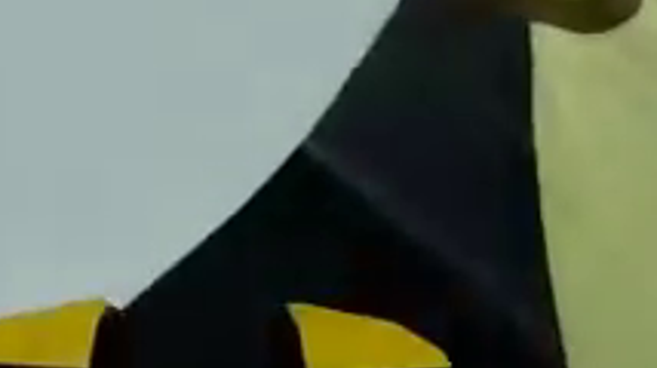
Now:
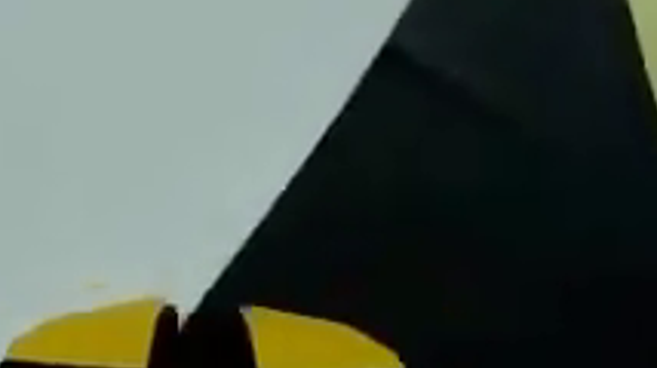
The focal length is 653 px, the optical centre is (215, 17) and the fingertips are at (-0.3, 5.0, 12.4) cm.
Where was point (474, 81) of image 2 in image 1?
[369, 203]
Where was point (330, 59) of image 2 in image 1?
[233, 158]
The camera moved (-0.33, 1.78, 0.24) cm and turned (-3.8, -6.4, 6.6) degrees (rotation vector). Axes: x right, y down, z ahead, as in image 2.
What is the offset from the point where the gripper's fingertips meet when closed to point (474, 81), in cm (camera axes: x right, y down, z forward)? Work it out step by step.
Match in image 1: (369, 203)
Lens distortion: too large to triangulate
Depth by eye ~ 16.5 cm
Right of the camera ~ 6.9 cm
Down from the camera ~ 1.7 cm
From the fingertips = (right, down, depth) - fingertips = (6.9, 1.7, 16.5) - (-0.3, 5.0, 12.4) = (7.2, -3.3, 4.1) cm
If I closed now, would that point be between the fingertips? no
